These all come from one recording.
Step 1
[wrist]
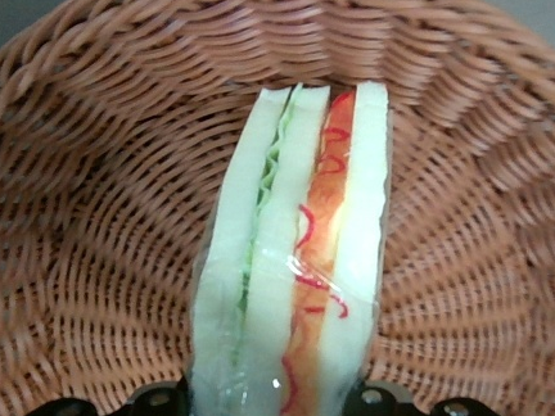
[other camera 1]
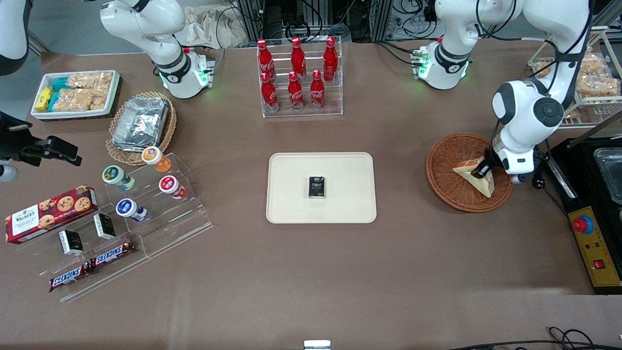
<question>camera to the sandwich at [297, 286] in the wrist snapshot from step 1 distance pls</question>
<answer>13.3 cm</answer>
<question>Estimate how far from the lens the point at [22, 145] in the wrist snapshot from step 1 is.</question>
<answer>19.0 cm</answer>
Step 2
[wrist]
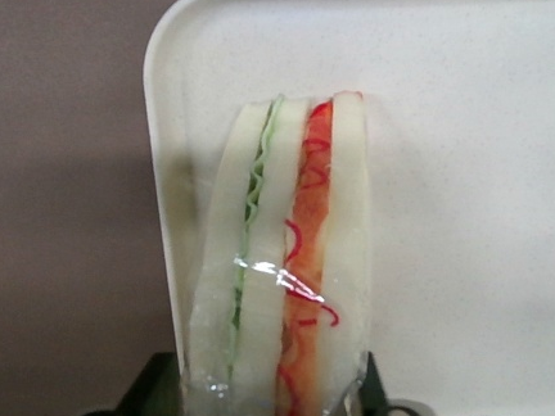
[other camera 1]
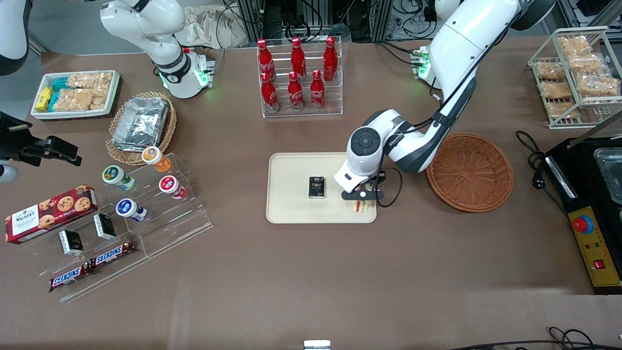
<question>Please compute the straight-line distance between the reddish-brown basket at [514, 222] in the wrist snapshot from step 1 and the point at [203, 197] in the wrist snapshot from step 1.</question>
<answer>13.0 cm</answer>
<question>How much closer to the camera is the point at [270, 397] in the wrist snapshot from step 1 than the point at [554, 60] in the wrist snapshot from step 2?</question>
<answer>4.5 cm</answer>
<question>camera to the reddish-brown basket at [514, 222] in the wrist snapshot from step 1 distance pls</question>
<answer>19.8 cm</answer>
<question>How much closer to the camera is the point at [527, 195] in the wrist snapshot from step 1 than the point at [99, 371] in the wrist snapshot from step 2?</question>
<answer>4.6 cm</answer>
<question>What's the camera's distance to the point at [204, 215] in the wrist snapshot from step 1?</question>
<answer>21.8 cm</answer>
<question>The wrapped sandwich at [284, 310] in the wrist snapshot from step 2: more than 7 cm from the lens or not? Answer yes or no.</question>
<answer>yes</answer>
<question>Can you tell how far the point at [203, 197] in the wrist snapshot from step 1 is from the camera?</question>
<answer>21.3 cm</answer>
